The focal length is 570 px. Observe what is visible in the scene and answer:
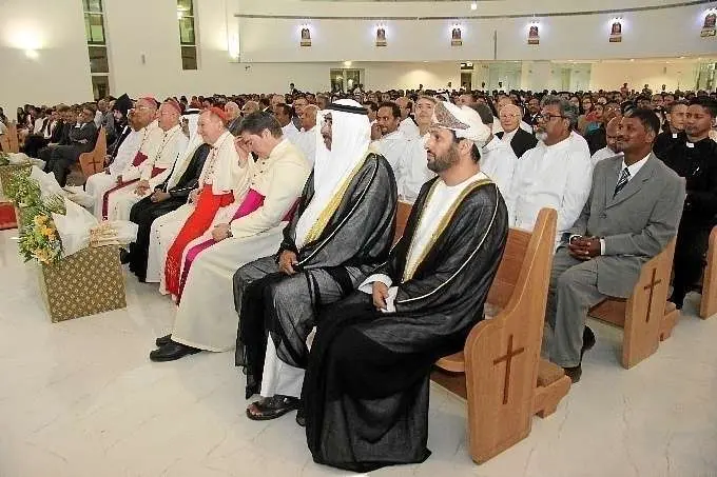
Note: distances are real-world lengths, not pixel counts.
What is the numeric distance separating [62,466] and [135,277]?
2611mm

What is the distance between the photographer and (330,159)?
2957mm

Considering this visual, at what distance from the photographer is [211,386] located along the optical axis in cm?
316

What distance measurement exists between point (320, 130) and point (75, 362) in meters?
2.05

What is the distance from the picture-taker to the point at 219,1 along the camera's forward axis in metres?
18.0

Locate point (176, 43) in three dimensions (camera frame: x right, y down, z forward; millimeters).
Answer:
(-5522, -5923, 17453)

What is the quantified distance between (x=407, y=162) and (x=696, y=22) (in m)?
16.8

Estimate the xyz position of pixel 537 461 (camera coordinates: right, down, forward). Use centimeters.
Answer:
(77, 97, 248)

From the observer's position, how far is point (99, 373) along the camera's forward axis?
3.33 metres

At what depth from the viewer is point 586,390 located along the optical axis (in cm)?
307

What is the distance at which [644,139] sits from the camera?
321 cm

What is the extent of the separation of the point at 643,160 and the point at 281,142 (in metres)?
2.15

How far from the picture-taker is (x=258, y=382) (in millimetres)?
2994

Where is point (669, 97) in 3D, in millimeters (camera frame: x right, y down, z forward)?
(6622, -3013, 12258)

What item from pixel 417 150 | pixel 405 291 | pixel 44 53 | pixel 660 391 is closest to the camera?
pixel 405 291

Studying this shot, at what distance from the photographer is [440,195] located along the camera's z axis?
2525 mm

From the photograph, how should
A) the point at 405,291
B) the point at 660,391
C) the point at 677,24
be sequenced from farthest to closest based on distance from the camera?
1. the point at 677,24
2. the point at 660,391
3. the point at 405,291

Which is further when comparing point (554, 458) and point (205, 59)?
point (205, 59)

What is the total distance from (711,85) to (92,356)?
23.1 meters

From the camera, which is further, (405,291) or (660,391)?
(660,391)

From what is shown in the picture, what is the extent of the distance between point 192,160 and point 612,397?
3696 mm

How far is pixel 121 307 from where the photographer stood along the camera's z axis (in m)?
4.26
